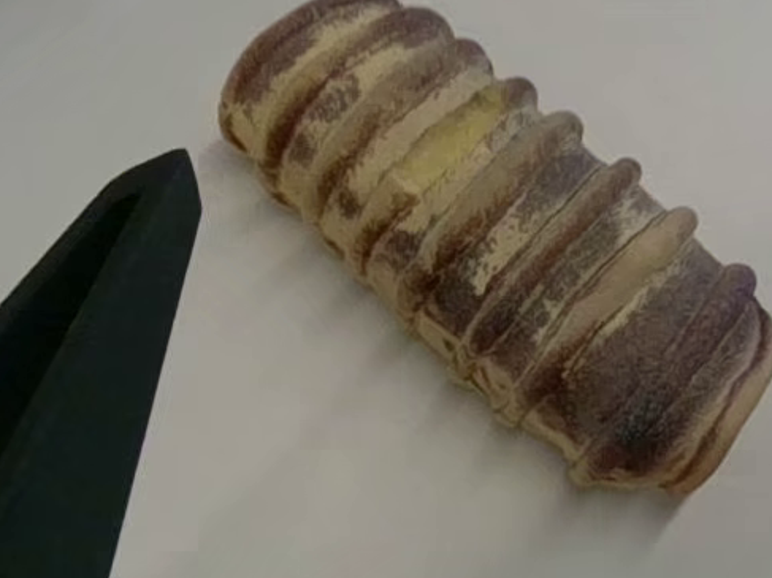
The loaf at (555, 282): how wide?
6.2 cm
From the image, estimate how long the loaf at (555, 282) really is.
15.0 cm
